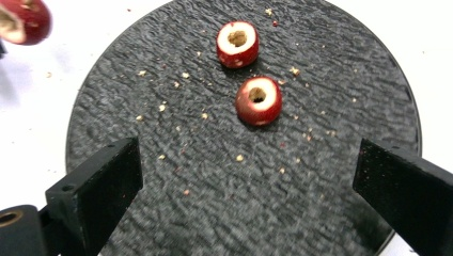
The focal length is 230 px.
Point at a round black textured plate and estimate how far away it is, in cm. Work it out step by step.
Position in the image: (274, 205)
Opposite edges: (69, 127), (419, 127)
Size in pixels = 419 - 69 = 350 px
Real size ≈ 20.5 cm
Distance = focal length × real size / size in pixels = 230 × 20.5 / 350 = 13.5 cm
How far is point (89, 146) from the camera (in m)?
0.147
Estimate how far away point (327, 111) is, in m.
0.143
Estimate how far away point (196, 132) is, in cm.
15.2
